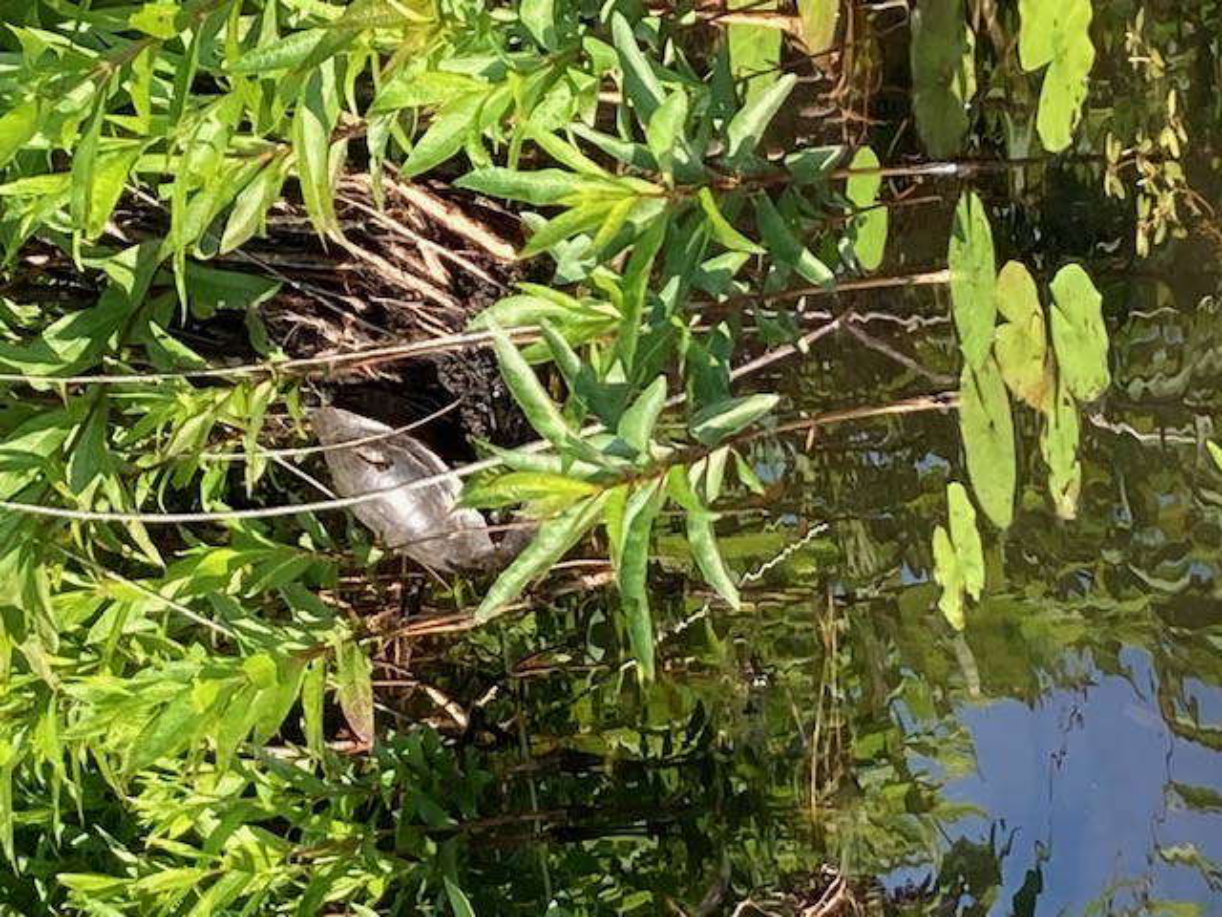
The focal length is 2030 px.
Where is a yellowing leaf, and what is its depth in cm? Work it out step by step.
Location: (1022, 335)
Edge pixels: (1011, 262), (1032, 405)
Apparent span = √((1032 − 1011)² + (405 − 262)²) = 145 px
Real span ≈ 9.6 cm
Distance from the camera = focal length × real span / apparent span = 2030 × 9.6 / 145 = 134.4 cm
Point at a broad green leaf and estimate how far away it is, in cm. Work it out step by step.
Location: (638, 572)
Edge pixels: (638, 488), (642, 681)
Apparent span = √((642 − 638)² + (681 − 488)²) = 193 px
Real span ≈ 11.5 cm
Distance from the camera = focal length × real span / apparent span = 2030 × 11.5 / 193 = 121.0 cm
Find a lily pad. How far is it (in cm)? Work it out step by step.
Location: (972, 279)
Edge pixels: (969, 191), (976, 367)
Apparent span = √((976 − 969)² + (367 − 191)²) = 176 px
Real span ≈ 11.7 cm
Distance from the camera = focal length × real span / apparent span = 2030 × 11.7 / 176 = 134.9 cm
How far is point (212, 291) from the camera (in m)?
1.66
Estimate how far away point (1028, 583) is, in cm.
157.8
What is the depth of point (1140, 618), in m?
1.52
